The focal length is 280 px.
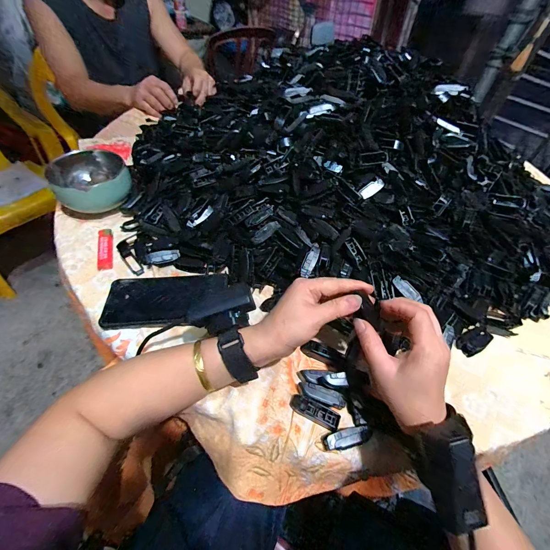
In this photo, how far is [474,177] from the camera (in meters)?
0.450

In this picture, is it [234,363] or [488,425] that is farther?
[488,425]

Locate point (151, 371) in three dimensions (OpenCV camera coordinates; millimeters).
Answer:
(-134, 104, 298)

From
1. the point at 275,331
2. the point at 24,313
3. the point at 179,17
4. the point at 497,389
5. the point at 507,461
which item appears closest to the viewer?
the point at 275,331

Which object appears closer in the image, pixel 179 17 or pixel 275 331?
pixel 275 331

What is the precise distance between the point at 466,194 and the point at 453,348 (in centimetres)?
25.1

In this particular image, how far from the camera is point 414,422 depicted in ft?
0.785

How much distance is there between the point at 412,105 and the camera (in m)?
0.446

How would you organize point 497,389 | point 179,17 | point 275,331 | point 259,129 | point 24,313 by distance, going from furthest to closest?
point 179,17 → point 24,313 → point 259,129 → point 497,389 → point 275,331

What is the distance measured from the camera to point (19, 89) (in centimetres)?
163.2

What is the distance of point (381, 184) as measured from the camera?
42.4 centimetres

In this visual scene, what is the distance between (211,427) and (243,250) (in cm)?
23.8

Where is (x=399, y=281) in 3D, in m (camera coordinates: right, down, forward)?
(0.171, 0.008, 0.378)

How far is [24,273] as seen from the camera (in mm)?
1320

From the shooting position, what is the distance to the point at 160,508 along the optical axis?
0.371 meters

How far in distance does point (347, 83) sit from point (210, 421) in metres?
0.537

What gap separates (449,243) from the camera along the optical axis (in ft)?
1.432

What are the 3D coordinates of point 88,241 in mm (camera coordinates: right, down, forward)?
(-306, -55, 453)

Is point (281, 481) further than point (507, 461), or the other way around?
point (507, 461)

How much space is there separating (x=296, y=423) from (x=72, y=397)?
0.232 m

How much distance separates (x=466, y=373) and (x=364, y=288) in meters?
0.209

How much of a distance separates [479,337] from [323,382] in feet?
0.787

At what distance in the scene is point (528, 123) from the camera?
1.984 m
